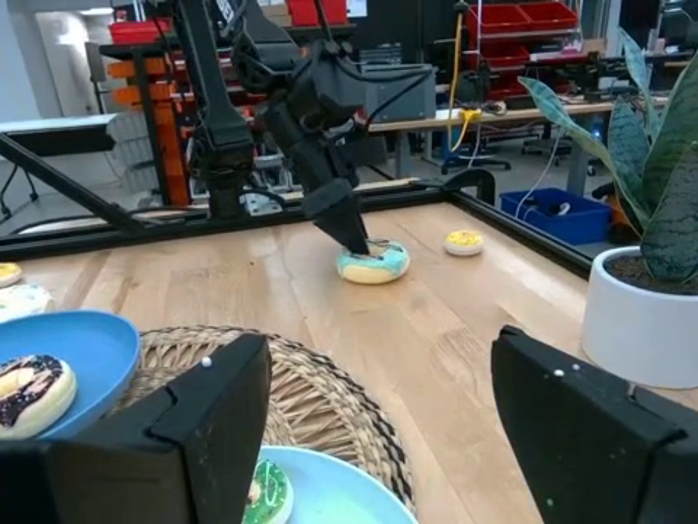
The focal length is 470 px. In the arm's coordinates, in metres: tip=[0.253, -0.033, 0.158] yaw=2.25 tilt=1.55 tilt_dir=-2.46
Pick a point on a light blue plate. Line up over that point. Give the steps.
Light blue plate: at (86, 336)
Going straight down, the gripper lands: below the image
Offset right in the image: about -0.241 m
Offset up in the image: about 0.262 m
Image right, in the arm's axes = (cos(yaw), sin(yaw)) = (cos(2.25), sin(2.25)) = (-0.628, 0.778)
Image up, in the arm's axes = (-sin(yaw), cos(yaw)) = (-0.778, -0.628)
Move = offset right * image right + offset up * image up = -0.241 * (-0.628, 0.778) + 0.262 * (-0.778, -0.628) = (-0.052, -0.352) m
Goal = tip + move = (0.253, -0.033) + (-0.052, -0.352) = (0.201, -0.385) m
Length of the move = sqrt((-0.052)^2 + (-0.352)^2) = 0.356 m
Lined up already (within 0.02 m)? 0.356 >= 0.02, so no
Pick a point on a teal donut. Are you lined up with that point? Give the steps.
Teal donut: at (388, 264)
Going straight down, the gripper lands: below the image
Offset right in the image: about 0.036 m
Offset up in the image: about 0.385 m
Image right, in the arm's axes = (cos(yaw), sin(yaw)) = (cos(2.25), sin(2.25)) = (-0.628, 0.778)
Image up, in the arm's axes = (-sin(yaw), cos(yaw)) = (-0.778, -0.628)
Move = offset right * image right + offset up * image up = 0.036 * (-0.628, 0.778) + 0.385 * (-0.778, -0.628) = (-0.322, -0.214) m
Goal = tip + move = (0.253, -0.033) + (-0.322, -0.214) = (-0.069, -0.247) m
Length of the move = sqrt((-0.322)^2 + (-0.214)^2) = 0.387 m
Lined up (within 0.02 m)? 0.387 >= 0.02, so no
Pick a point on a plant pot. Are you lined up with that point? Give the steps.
Plant pot: at (655, 334)
Going straight down, the gripper lands: below the image
Offset right in the image: about 0.203 m
Offset up in the image: about 0.191 m
Image right, in the arm's axes = (cos(yaw), sin(yaw)) = (cos(2.25), sin(2.25)) = (-0.628, 0.778)
Image up, in the arm's axes = (-sin(yaw), cos(yaw)) = (-0.778, -0.628)
Move = offset right * image right + offset up * image up = 0.203 * (-0.628, 0.778) + 0.191 * (-0.778, -0.628) = (-0.276, 0.038) m
Goal = tip + move = (0.253, -0.033) + (-0.276, 0.038) = (-0.023, 0.005) m
Length of the move = sqrt((-0.276)^2 + 0.038^2) = 0.279 m
Lined up (within 0.02 m)? 0.279 >= 0.02, so no
